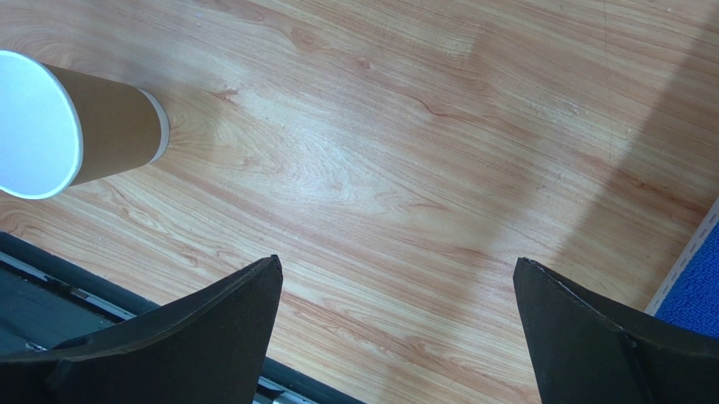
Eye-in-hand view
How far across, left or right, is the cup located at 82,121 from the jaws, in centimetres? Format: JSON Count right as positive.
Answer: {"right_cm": -18.9}
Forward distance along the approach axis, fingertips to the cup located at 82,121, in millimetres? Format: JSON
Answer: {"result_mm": 118}
